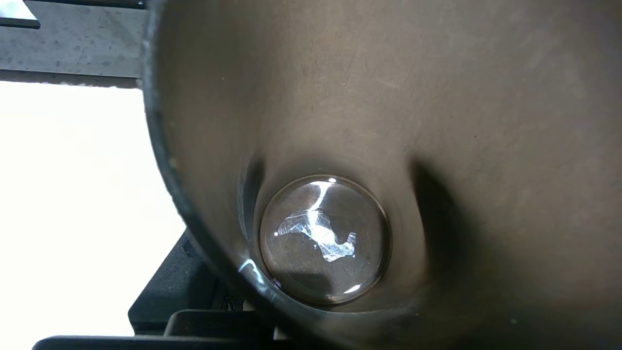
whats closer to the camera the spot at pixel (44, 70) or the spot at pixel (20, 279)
The spot at pixel (20, 279), it seems.
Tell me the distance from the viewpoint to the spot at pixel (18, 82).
I'd say 159 mm.
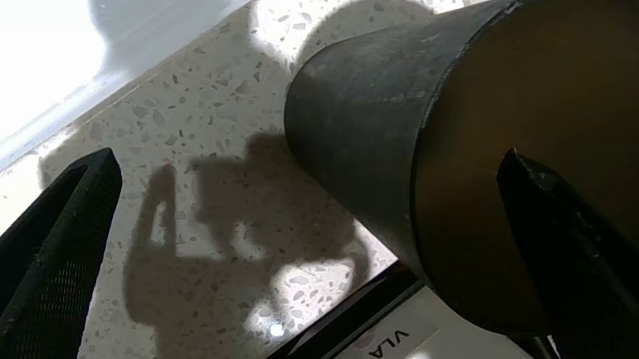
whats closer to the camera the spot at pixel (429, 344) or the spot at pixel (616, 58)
The spot at pixel (616, 58), it seems.
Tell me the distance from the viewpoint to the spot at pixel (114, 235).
I'd say 193 mm.
